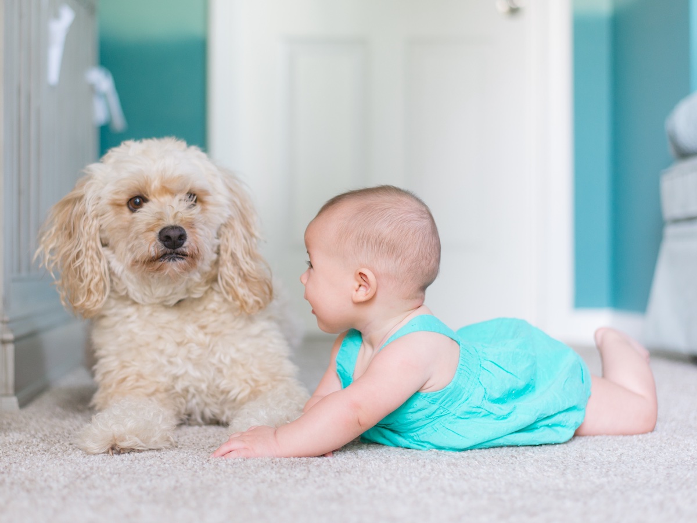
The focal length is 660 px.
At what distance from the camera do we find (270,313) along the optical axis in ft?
5.19

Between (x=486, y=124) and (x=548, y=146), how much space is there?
0.34 meters

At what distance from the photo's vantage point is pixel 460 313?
11.2 ft

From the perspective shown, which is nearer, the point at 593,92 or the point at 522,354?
the point at 522,354

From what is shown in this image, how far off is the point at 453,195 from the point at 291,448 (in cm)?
252

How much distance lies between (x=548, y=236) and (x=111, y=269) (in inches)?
97.6

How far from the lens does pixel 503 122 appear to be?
3414 millimetres

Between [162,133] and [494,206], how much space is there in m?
1.74

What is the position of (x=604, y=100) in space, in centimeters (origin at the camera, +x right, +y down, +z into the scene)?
(133, -83, 341)

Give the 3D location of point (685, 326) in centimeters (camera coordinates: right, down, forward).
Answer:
(121, 23, 236)

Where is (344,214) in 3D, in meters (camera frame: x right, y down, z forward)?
(-0.01, -0.08, 1.15)

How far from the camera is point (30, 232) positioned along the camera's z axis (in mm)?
2023

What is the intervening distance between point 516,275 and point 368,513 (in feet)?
9.14

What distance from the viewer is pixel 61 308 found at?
7.58ft

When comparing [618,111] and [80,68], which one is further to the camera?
[618,111]

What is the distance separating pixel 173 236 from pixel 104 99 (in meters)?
2.11

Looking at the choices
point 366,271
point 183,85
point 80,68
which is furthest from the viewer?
point 183,85

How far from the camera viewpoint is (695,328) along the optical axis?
7.48ft

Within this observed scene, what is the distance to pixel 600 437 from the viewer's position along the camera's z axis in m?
1.28

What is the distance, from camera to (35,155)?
2.08 metres

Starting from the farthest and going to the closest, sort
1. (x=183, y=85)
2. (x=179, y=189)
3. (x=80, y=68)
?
(x=183, y=85) → (x=80, y=68) → (x=179, y=189)

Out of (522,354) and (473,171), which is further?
(473,171)

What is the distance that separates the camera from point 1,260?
1.71m
